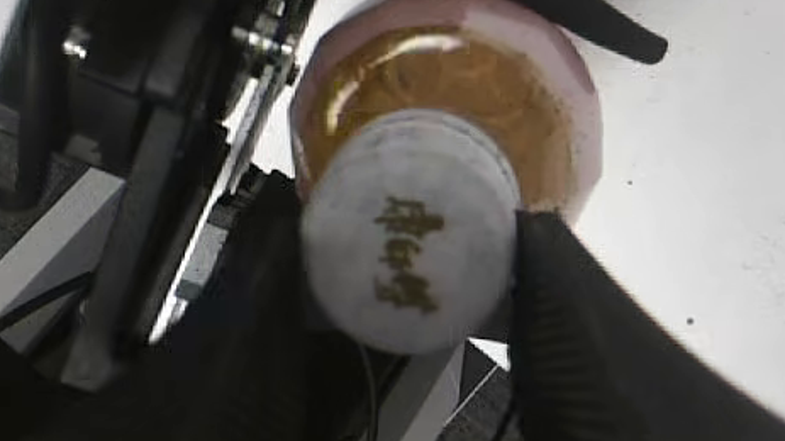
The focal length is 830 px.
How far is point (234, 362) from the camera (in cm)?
8.1
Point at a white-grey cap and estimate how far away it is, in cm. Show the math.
Location: (409, 228)
Endpoints: (395, 352), (422, 111)
Apparent span = √((422 − 395)² + (352 − 111)²) = 243 px
Physical span ≈ 3.3 cm
Depth = focal length × physical span ÷ apparent span = 830 × 3.3 ÷ 243 = 11.3 cm
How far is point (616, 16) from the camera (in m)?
0.170
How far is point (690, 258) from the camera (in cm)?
32.7
